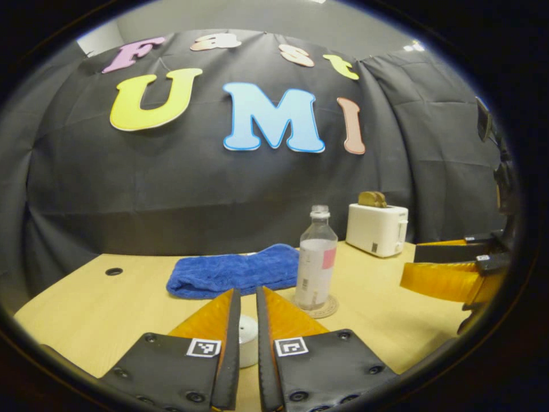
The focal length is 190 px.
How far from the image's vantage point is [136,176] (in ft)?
1.534

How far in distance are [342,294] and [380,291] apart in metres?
0.094

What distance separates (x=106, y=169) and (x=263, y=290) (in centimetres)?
65.6

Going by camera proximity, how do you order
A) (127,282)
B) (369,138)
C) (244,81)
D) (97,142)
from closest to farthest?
1. (127,282)
2. (97,142)
3. (244,81)
4. (369,138)

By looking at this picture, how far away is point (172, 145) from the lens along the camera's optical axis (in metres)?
0.510

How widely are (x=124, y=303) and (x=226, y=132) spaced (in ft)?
2.120

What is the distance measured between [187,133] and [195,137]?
0.034 meters

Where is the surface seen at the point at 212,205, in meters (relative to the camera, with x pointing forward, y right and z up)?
(0.572, -0.202, 0.002)

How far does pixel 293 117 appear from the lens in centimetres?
64.1

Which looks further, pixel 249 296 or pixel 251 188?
pixel 251 188

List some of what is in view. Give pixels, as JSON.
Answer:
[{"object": "lid", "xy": [246, 332]}]

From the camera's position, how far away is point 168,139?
50.2cm

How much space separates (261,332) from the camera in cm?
7.4

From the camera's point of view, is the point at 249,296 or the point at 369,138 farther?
the point at 369,138

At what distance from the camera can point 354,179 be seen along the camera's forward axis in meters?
0.749

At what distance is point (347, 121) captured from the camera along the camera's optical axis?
0.716m

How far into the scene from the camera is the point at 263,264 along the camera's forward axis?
1.464 feet

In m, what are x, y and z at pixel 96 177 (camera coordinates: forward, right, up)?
(0.392, -0.593, 0.123)
